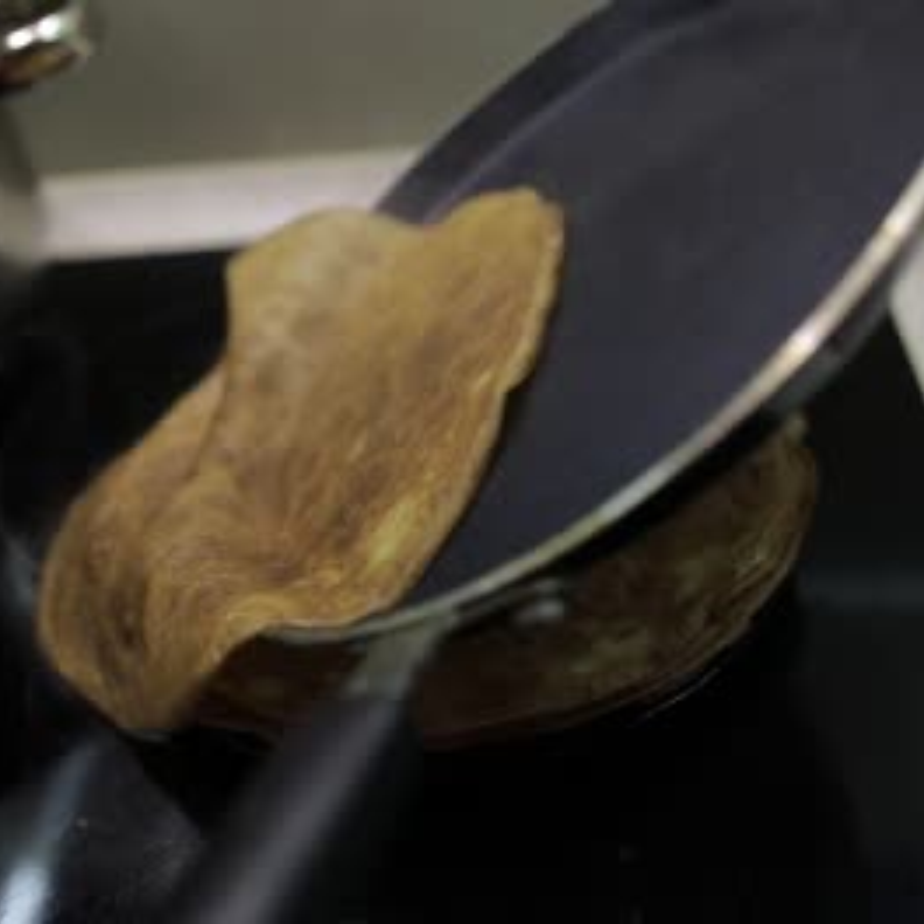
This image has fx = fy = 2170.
Operator: Not the pixel distance, the real one: how far is the cooked crepe at (603, 624) from the surface at (225, 740) (inches)? Format: JSON
Robot: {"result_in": 4.9}
Operator: So how far is the surface at (180, 568) from the surface at (775, 71) (inches)? Format: JSON
Robot: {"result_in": 10.0}
Operator: In this image, is the cooked crepe at (603, 624) over 40 inches away from the camera? Format: JSON
Robot: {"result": false}
Operator: What's the range from the camera to the surface at (225, 740) (inches)? Format: JSON
Robot: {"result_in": 26.6}
Operator: Estimate how far from the lens the surface at (180, 568) is. Measure in inches. Format: JSON
Robot: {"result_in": 26.4}
